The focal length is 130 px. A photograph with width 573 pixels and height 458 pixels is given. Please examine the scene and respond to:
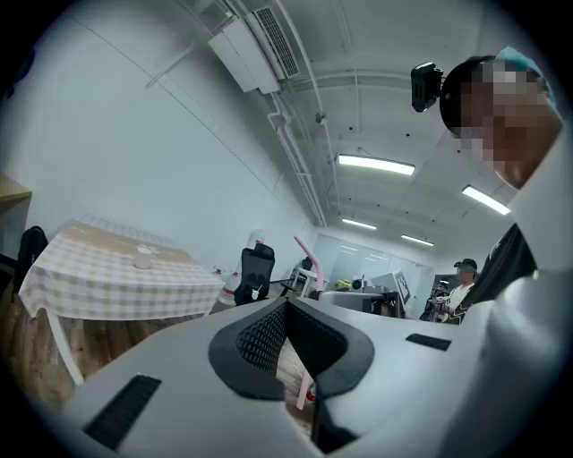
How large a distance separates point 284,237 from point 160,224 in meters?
2.811

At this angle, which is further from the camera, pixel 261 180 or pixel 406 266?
pixel 406 266

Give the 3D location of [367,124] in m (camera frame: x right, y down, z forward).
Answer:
(1.425, -1.855, 1.819)

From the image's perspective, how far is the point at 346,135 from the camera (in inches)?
88.00

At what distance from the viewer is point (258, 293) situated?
4.989 ft

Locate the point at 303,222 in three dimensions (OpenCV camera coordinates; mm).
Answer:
(589, -247, 4587)

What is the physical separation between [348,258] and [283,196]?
3520 millimetres

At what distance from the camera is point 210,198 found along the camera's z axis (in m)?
1.628

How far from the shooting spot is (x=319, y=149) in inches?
117.45

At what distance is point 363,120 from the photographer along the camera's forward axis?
5.838ft

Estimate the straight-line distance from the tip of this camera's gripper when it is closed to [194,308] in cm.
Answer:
92.4

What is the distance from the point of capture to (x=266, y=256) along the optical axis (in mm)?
1657

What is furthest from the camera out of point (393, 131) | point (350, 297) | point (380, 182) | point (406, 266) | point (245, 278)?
point (406, 266)

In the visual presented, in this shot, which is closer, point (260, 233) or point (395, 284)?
point (395, 284)

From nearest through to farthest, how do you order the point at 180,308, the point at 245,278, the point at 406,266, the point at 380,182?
the point at 180,308
the point at 245,278
the point at 380,182
the point at 406,266

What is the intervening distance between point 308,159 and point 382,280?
132.16 inches

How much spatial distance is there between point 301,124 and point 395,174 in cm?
247.9

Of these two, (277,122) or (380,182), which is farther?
(380,182)

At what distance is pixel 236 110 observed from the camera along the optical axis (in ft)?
4.915

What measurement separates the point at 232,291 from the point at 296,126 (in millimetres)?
3062

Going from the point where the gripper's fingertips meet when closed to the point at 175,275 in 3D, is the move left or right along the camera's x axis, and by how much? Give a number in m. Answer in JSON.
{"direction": "left", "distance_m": 0.650}

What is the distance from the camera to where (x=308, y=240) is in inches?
208.16

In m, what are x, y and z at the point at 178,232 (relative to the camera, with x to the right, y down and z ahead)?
(-1.273, 0.031, 1.346)

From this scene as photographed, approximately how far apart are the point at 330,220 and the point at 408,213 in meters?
2.936

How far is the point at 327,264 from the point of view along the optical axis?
5042 mm

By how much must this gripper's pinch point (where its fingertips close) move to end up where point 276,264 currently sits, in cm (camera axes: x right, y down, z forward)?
(-29.4, 89.5, 347.6)

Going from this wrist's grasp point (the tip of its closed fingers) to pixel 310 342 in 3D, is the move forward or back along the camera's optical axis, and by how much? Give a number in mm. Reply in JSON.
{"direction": "back", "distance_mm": 34}
